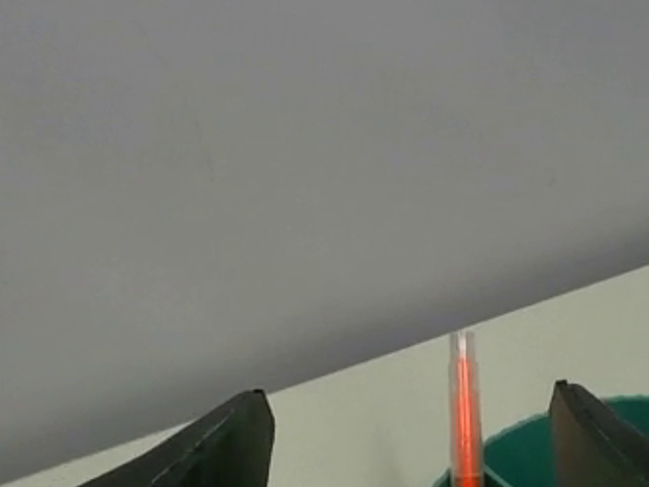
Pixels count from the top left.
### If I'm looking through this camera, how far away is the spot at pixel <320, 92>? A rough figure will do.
0.36 metres.

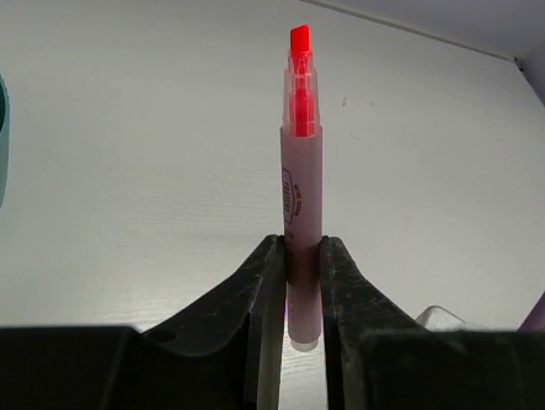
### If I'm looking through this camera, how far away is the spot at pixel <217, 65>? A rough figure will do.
0.49 metres.

